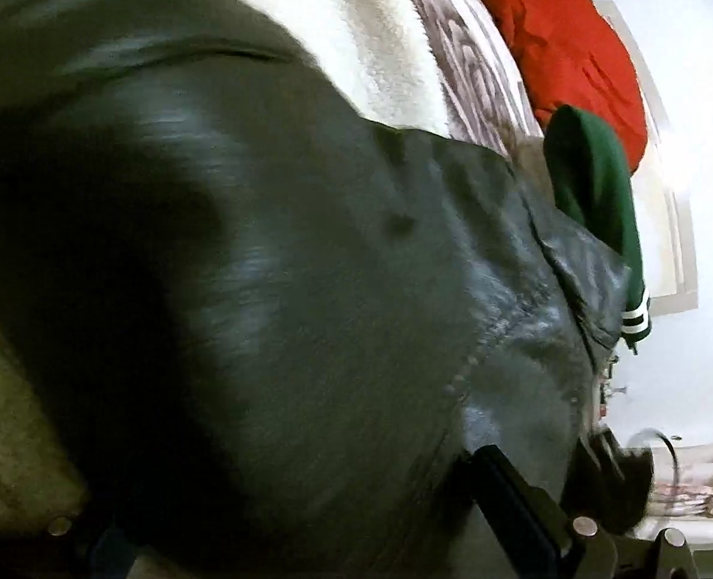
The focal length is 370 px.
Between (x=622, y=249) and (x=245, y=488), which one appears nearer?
(x=245, y=488)

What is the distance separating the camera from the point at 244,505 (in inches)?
2.72

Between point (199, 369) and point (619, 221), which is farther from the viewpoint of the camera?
point (619, 221)

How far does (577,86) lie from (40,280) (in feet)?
3.709

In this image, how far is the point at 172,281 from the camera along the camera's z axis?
0.066 meters

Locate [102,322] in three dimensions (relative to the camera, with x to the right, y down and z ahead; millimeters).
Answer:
(-53, 5, 65)

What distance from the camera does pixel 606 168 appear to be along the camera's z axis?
1.193 ft

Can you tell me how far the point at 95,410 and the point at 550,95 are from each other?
1.039m

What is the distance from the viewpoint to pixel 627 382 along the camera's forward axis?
1.470 m

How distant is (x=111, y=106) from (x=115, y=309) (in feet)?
0.138

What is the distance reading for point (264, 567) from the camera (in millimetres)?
71

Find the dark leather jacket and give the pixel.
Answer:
(227, 294)

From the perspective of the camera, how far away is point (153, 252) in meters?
0.065

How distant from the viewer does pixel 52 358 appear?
0.063 m

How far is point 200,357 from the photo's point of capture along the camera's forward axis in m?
0.066

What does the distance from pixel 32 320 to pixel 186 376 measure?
0.042m

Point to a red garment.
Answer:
(557, 35)

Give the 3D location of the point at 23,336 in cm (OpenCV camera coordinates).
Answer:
(-7.7, 0.8, 6.1)
